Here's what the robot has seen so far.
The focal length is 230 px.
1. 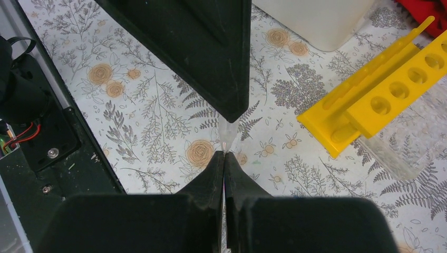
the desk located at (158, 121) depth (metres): 0.34
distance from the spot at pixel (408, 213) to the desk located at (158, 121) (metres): 0.37
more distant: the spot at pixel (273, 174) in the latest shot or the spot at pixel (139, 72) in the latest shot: spot at pixel (139, 72) in the latest shot
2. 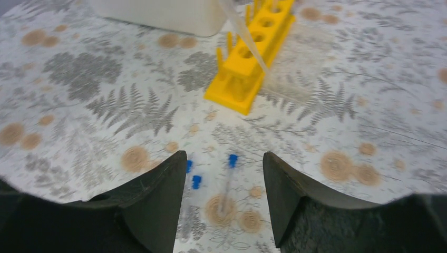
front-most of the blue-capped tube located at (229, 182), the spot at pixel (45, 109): blue-capped tube located at (229, 182)
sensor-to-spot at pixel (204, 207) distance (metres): 0.30
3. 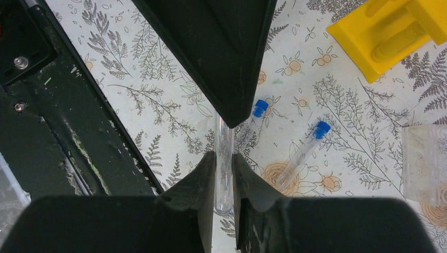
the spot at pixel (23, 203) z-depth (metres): 0.25
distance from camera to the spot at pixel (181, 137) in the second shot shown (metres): 0.35
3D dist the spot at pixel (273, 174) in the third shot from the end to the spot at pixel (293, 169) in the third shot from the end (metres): 0.03
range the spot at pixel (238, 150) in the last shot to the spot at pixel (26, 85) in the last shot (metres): 0.25
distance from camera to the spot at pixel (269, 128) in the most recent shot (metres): 0.25
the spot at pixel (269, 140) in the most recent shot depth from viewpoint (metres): 0.25
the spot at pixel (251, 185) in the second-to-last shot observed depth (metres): 0.31
